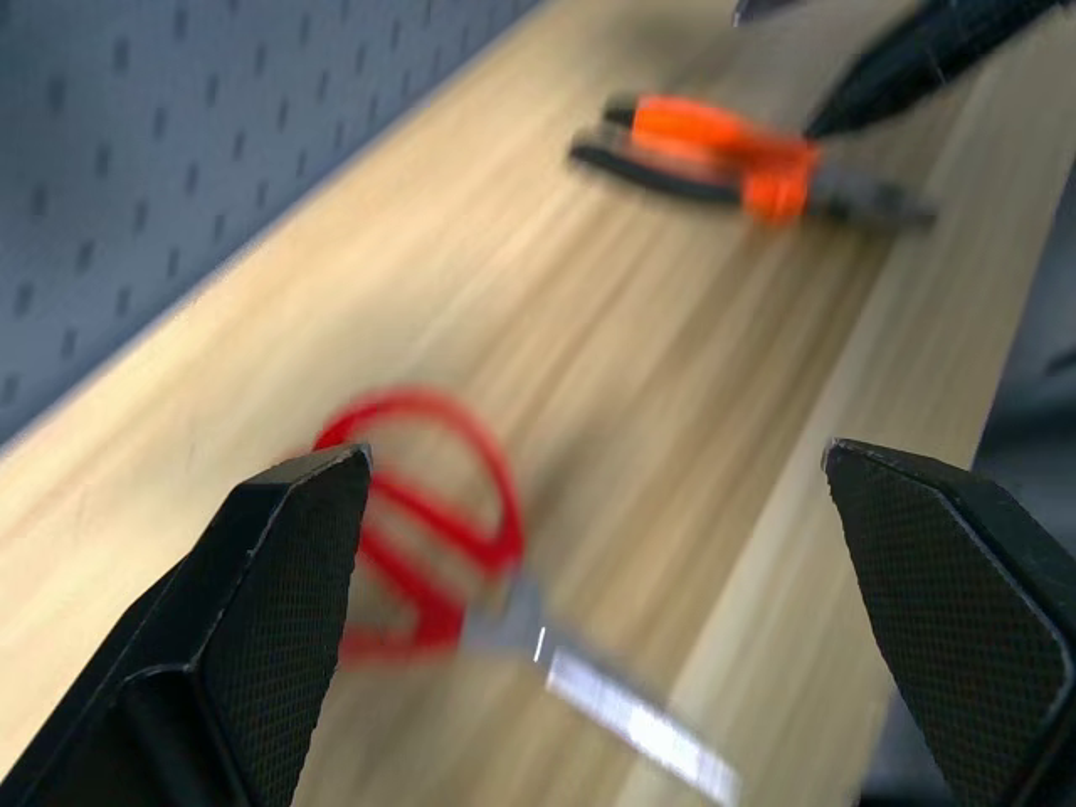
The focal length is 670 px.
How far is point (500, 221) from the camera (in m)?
0.297
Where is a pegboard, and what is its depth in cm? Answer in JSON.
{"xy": [165, 125], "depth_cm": 25.4}
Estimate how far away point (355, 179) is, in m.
0.316
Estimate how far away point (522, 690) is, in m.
0.191
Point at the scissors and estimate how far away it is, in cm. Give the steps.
Pixel: (666, 143)
Edge pixels: (601, 123), (931, 222)
Size in pixels = sqrt((931 - 601)^2 + (222 - 123)^2) = 345 px
True size: about 15.6 cm
Depth = focal length * true size / size in pixels = 670 * 15.6 / 345 = 30.3 cm
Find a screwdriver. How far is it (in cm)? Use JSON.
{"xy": [947, 34], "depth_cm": 19.7}
